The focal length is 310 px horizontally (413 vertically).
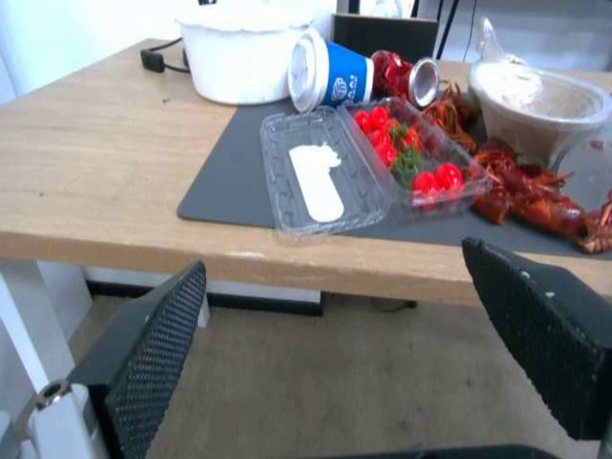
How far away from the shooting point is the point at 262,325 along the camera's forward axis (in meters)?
1.15

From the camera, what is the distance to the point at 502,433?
0.93 meters

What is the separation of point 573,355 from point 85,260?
1.023 feet

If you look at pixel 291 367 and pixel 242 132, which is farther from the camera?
pixel 291 367

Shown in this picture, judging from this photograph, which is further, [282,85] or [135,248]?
[282,85]

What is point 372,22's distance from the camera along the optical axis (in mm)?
647

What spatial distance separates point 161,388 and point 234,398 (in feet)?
3.12

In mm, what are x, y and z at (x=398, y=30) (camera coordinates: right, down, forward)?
(193, -335, 653)

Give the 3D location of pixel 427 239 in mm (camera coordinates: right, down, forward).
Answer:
(105, 1, 270)

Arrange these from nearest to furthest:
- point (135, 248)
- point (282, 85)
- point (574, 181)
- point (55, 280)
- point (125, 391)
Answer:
point (125, 391), point (135, 248), point (574, 181), point (282, 85), point (55, 280)

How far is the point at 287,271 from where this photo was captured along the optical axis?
24.8cm

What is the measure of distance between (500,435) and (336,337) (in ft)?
1.79

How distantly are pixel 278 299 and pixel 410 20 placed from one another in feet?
2.67

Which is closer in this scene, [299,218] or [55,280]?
[299,218]

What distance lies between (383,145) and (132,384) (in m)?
0.31

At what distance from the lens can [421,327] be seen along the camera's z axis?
1178 millimetres

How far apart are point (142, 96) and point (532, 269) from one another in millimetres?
560

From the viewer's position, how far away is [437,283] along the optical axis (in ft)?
0.79

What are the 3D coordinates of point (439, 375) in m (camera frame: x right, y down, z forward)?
(0.449, 0.350, 1.051)

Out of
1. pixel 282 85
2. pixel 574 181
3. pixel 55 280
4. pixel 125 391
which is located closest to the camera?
pixel 125 391

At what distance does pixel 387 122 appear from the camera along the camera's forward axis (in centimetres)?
37.1

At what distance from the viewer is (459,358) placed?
109.8cm

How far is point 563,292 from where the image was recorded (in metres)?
0.08
